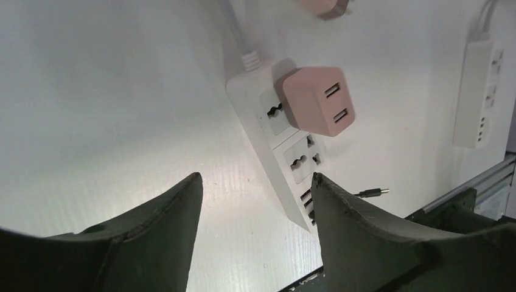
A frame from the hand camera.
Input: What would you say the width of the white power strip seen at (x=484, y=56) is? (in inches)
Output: About 2.0 in
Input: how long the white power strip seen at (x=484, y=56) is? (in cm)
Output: About 15.6 cm
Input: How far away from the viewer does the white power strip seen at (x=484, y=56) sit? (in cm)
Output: About 36.7 cm
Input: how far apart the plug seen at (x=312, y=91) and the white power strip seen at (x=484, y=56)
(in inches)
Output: About 14.6 in
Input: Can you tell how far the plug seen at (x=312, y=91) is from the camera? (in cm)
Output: About 15.4 cm
